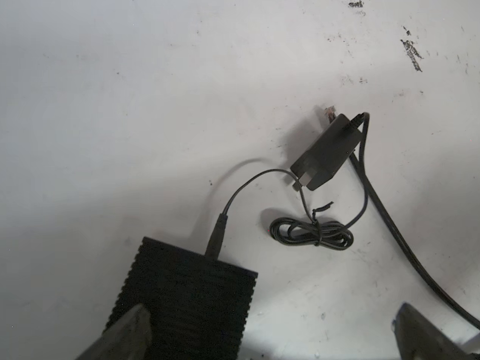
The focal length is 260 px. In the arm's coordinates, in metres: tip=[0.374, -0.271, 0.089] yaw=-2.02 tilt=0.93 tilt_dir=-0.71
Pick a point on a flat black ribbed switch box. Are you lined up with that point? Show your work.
Flat black ribbed switch box: pixel (184, 294)
Spot straight below the gripper: (237, 309)
Offset right in the image: about -0.028 m
Offset up in the image: about 0.008 m
Image right, in the arm's axes = (cos(yaw), sin(yaw)) = (cos(-2.02), sin(-2.02)) = (-0.434, -0.901)
Image up, in the arm's axes = (-sin(yaw), cos(yaw)) = (0.901, -0.434)
Move = offset right * image right + offset up * image up = -0.028 * (-0.434, -0.901) + 0.008 * (0.901, -0.434) = (0.019, 0.022) m
Goal = tip + move = (0.374, -0.271) + (0.019, 0.022) = (0.393, -0.249) m
Distance to move = sqrt(0.019^2 + 0.022^2) = 0.029 m
Lined up (within 0.02 m)? 0.029 >= 0.02, so no
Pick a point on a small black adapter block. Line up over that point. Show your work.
Small black adapter block: pixel (325, 153)
Spot straight below the gripper: (237, 309)
Offset right in the image: about 0.057 m
Offset up in the image: about 0.092 m
Image right, in the arm's axes = (cos(yaw), sin(yaw)) = (cos(-2.02), sin(-2.02)) = (-0.434, -0.901)
Image up, in the arm's axes = (-sin(yaw), cos(yaw)) = (0.901, -0.434)
Move = offset right * image right + offset up * image up = 0.057 * (-0.434, -0.901) + 0.092 * (0.901, -0.434) = (0.058, -0.091) m
Goal = tip + move = (0.374, -0.271) + (0.058, -0.091) = (0.432, -0.362) m
Distance to move = sqrt(0.058^2 + (-0.091)^2) = 0.108 m
Already lined up (within 0.02 m)? 0.108 >= 0.02, so no
